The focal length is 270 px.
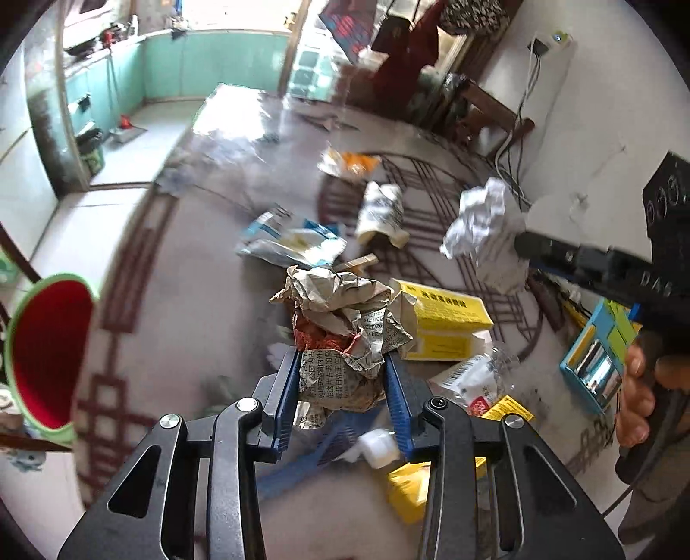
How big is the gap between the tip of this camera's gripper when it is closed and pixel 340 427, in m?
0.11

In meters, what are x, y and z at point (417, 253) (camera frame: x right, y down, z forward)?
(0.102, -0.040, 0.336)

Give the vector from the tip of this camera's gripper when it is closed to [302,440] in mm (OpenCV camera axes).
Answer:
(-30, 92, 54)

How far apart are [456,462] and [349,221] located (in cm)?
30.3

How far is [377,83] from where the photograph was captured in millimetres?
823

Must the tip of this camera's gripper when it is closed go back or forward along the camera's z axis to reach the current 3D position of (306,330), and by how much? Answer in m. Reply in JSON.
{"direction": "back", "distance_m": 0.024}

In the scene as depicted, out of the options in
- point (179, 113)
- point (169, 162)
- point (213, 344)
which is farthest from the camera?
point (179, 113)

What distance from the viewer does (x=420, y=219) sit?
37.8 centimetres

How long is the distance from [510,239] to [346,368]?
0.428 ft

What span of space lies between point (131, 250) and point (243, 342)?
0.16 meters

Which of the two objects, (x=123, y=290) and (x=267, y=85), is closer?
(x=123, y=290)

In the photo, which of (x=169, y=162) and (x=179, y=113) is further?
(x=179, y=113)

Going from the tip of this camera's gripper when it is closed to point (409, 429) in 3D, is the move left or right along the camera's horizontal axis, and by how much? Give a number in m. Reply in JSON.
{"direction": "right", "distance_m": 0.021}

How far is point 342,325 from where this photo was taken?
10.6 cm

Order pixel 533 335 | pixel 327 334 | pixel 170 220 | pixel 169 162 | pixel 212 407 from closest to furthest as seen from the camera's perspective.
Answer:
pixel 327 334 → pixel 212 407 → pixel 170 220 → pixel 169 162 → pixel 533 335

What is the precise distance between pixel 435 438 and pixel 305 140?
460 mm

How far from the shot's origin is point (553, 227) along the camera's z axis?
420 mm

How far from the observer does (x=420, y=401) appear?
0.08 meters

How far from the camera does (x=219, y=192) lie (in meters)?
0.29

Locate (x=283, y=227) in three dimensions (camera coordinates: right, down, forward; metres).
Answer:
(-0.060, -0.060, 0.274)

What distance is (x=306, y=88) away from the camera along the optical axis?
91.5 centimetres

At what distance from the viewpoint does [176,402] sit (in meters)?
0.17

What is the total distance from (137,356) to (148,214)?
17.0 cm

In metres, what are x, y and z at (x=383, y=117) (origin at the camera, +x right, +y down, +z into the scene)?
(0.112, -0.433, 0.588)

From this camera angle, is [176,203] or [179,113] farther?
[179,113]

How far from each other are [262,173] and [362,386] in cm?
32.2

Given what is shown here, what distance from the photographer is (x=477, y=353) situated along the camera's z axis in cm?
26.3
